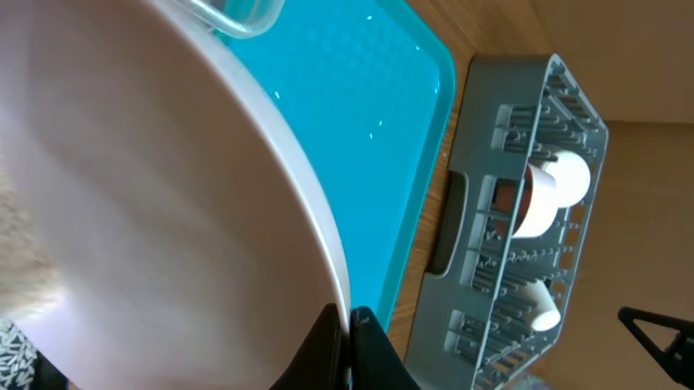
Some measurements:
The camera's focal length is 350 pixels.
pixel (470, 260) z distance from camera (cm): 48
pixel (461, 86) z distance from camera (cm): 49
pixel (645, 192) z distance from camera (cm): 93
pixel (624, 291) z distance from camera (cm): 92
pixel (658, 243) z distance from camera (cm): 89
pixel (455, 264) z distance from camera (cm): 49
